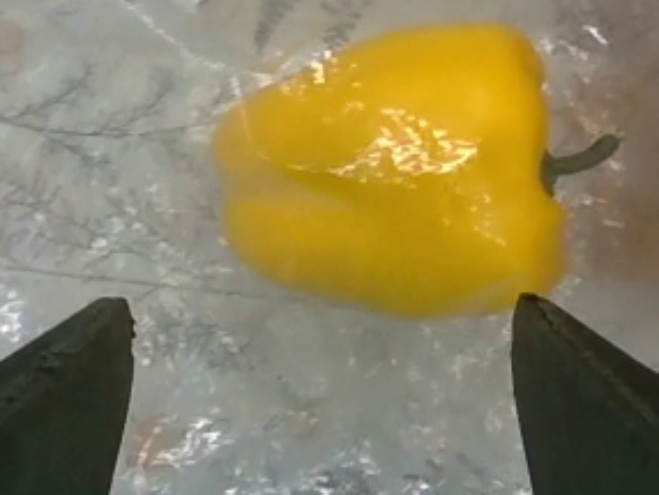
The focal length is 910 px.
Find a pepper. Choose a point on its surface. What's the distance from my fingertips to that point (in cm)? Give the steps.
Where the fingertips would meet: pixel (319, 320), depth ≈ 14.9 cm
Pepper: pixel (390, 171), depth ≈ 20.2 cm
Ahead = object depth - fingertip depth = 20.2 - 14.9 = 5.3 cm
Right of the fingertips ≈ 1.5 cm
Down from the fingertips ≈ -2.6 cm
Total distance = √(ahead² + right² + down²) = √(5.3² + 1.5² + (-2.6)²) = 6.1 cm
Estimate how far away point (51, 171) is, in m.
0.279
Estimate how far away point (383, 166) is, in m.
0.203
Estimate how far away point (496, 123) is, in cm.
20.0
